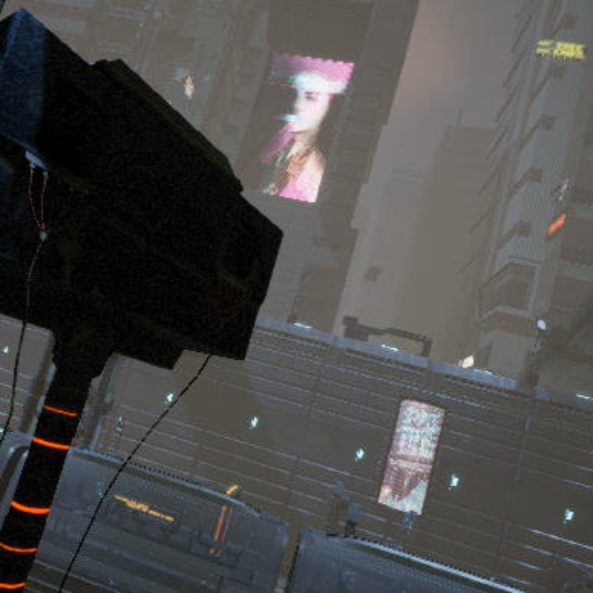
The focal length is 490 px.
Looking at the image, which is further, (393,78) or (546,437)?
(393,78)

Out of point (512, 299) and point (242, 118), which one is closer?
point (242, 118)

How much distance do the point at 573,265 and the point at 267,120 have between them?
41.0 metres

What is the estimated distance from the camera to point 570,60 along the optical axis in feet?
193

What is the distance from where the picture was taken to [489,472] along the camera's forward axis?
95.1ft

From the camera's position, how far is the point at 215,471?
28960 mm

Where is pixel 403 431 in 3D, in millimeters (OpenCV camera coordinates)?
(6032, 7947, 28781)

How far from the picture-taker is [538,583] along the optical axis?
2736cm

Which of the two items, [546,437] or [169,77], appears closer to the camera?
[546,437]

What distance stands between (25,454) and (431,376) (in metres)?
23.9

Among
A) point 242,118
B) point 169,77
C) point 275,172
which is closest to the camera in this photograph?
point 242,118

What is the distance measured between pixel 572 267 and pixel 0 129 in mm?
54592

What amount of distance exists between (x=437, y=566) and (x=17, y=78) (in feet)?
46.8

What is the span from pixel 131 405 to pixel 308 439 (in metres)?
11.7

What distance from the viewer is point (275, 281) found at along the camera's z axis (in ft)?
144

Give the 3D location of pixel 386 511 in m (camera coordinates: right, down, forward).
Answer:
(5.13, 12.59, 28.35)

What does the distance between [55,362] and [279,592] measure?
23292 mm

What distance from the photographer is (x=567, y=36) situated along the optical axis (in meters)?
59.7

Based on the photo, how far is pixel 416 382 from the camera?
1221 inches

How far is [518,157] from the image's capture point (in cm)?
6128

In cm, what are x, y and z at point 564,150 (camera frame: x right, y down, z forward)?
(2685, -1441, 5608)

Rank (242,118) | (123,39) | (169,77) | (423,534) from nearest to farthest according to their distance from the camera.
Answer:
(423,534)
(242,118)
(169,77)
(123,39)

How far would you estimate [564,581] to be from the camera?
26192mm
